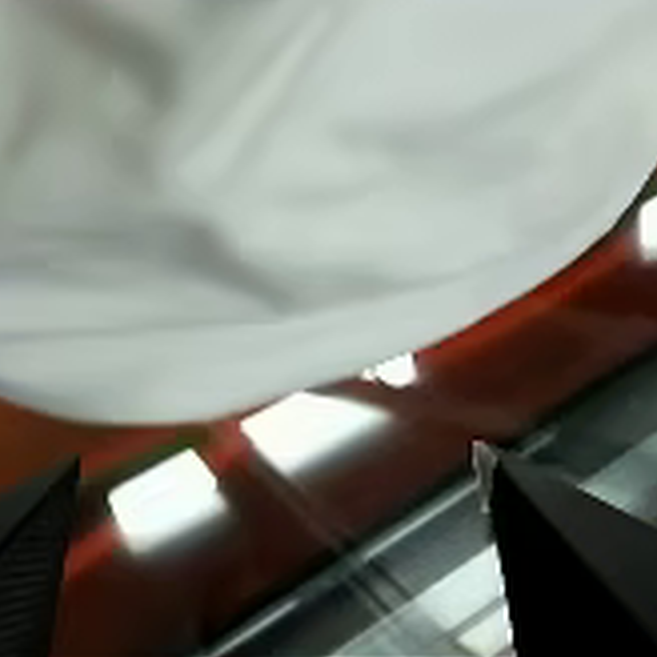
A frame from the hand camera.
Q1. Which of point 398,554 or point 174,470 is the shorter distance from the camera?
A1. point 174,470

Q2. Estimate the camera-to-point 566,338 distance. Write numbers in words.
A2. forty-five centimetres

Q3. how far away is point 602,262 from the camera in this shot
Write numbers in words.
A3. forty-five centimetres

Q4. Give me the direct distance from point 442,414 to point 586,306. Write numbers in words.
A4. nine centimetres

